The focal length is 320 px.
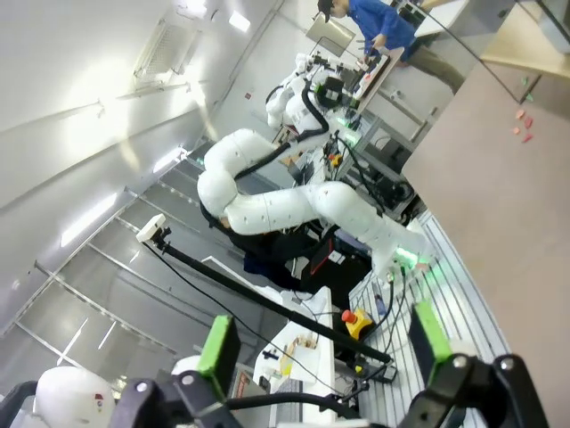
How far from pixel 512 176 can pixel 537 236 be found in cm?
18.1

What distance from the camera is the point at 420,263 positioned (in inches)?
32.98

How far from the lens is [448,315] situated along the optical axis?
2.103 feet

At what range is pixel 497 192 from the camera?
57.5 cm

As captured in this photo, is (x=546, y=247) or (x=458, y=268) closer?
(x=546, y=247)

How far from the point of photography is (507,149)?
59.4 centimetres

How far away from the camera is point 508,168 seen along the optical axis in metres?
0.569

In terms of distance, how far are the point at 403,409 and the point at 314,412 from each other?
212 mm

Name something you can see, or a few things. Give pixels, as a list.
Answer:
- shelf [538,40]

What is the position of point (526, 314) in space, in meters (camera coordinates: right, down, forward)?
(0.368, 0.134, 0.366)

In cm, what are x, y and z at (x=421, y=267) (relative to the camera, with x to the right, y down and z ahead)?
(39.6, 12.0, 83.1)

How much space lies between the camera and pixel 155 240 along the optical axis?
1.855ft

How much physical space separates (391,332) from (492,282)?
15.22 inches

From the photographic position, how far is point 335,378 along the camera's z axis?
775mm

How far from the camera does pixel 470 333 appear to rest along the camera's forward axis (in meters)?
0.548

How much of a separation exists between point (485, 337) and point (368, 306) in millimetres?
494

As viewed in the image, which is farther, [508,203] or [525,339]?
[508,203]
